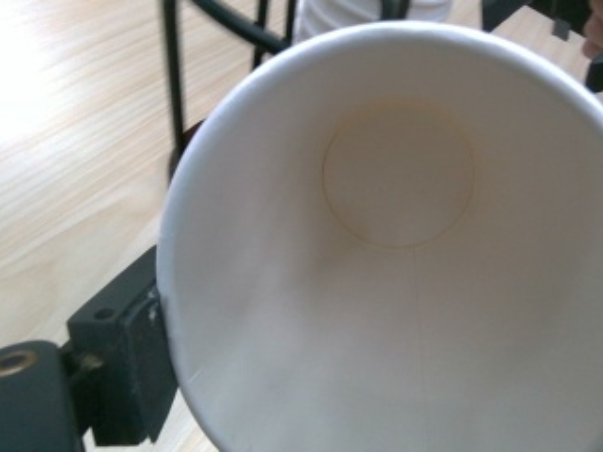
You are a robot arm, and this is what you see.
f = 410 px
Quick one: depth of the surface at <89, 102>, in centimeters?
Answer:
27.1cm
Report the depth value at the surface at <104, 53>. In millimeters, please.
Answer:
298mm
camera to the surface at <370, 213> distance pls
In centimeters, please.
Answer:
13.5cm
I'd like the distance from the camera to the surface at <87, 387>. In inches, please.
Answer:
2.5in
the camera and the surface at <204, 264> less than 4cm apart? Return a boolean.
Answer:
false
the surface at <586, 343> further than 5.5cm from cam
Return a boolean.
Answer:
true
